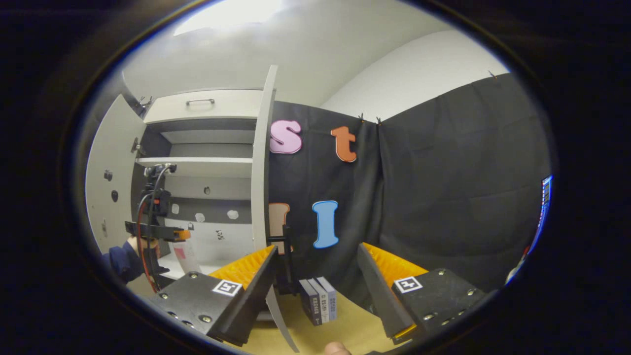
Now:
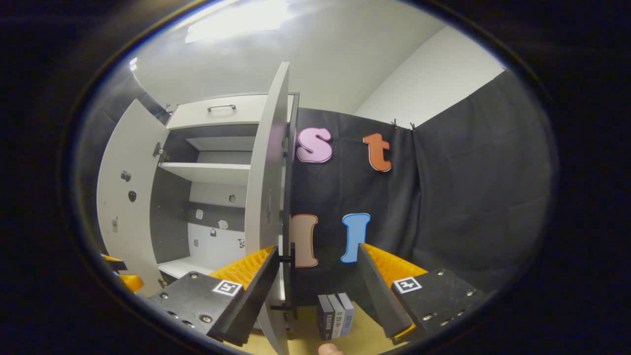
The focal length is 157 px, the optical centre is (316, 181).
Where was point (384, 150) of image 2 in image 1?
[350, 142]
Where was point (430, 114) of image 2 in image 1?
[396, 110]
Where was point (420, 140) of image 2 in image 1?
[384, 134]
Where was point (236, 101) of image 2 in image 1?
[214, 95]
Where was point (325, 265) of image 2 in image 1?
[300, 251]
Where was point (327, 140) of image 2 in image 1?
[297, 132]
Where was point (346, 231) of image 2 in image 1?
[316, 218]
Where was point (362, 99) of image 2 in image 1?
[329, 93]
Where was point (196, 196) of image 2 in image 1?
[171, 190]
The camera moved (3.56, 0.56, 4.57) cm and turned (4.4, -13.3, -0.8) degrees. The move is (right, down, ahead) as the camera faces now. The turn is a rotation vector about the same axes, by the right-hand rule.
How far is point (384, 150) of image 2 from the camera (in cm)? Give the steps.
Same point in image 1: (350, 142)
Lens distortion: too large to triangulate
Depth by eye ≈ 88.5 cm
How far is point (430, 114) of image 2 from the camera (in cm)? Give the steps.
Same point in image 1: (396, 110)
Lens distortion: too large to triangulate
Depth by eye ≈ 78.5 cm
